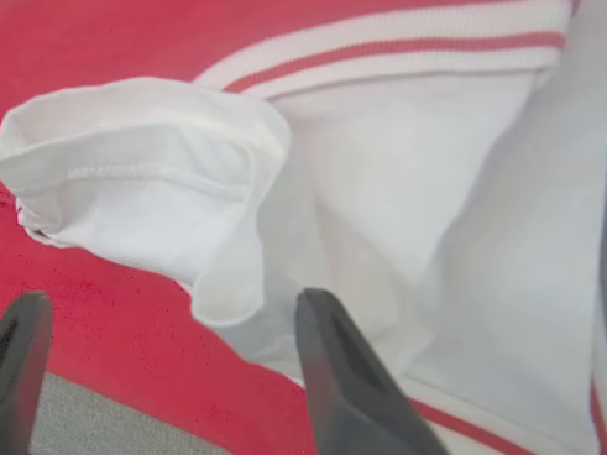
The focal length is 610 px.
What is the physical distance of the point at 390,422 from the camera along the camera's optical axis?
0.08 meters

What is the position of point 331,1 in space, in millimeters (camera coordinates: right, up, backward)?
(7, 53, -145)

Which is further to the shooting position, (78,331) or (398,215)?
(78,331)

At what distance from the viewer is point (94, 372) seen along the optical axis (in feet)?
0.65

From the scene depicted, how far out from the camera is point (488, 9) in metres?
0.13

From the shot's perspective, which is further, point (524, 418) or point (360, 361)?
point (524, 418)

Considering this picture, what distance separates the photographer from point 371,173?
0.14 m

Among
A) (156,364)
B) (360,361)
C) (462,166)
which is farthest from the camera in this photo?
(156,364)

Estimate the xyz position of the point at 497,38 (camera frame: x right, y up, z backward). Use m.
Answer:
(0.037, 0.037, -0.128)

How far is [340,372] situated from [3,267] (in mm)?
176

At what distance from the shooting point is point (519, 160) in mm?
144

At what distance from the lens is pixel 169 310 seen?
18.4cm

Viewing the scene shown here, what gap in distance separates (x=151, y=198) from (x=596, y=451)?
0.357 ft

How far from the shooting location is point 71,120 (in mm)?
140

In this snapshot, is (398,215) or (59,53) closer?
(398,215)

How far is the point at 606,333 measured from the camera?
14.1 cm

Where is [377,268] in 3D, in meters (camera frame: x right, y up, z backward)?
(0.016, -0.009, -0.142)

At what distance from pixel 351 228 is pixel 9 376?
0.08 metres

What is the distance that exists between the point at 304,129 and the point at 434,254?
39 mm

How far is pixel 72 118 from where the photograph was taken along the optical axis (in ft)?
0.46

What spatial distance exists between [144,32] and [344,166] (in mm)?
83

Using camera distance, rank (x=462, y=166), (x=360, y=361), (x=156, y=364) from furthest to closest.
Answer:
(x=156, y=364)
(x=462, y=166)
(x=360, y=361)

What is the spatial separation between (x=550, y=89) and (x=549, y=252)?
0.114 feet
